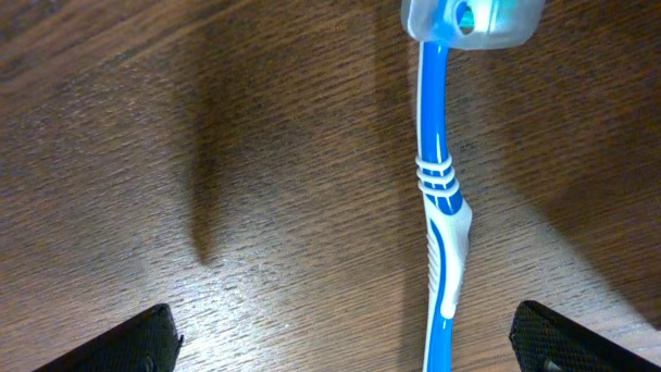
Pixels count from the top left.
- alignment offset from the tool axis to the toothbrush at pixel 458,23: right 0.8 in, up 2.9 in
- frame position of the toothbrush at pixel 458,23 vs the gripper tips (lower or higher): higher
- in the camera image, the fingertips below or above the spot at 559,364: above
